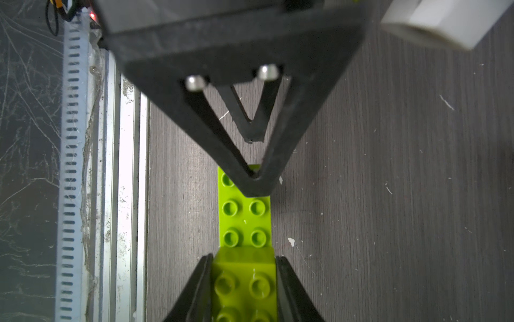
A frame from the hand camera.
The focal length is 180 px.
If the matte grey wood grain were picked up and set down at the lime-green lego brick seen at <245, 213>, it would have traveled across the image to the left.
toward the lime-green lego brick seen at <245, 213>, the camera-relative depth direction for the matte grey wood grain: closer
